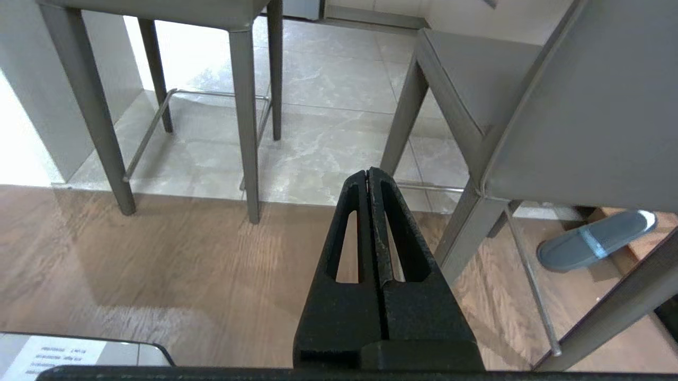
- the spot at pixel (15, 214) to the slipper at (594, 241) straight line: 160.1 cm
- more distant: the spot at pixel (91, 335) or the spot at pixel (294, 218): The spot at pixel (294, 218)
- the slipper at (594, 241) depth (from camera): 96.3 cm
- proximity winner the spot at pixel (15, 214) vs the spot at pixel (476, 111): The spot at pixel (476, 111)
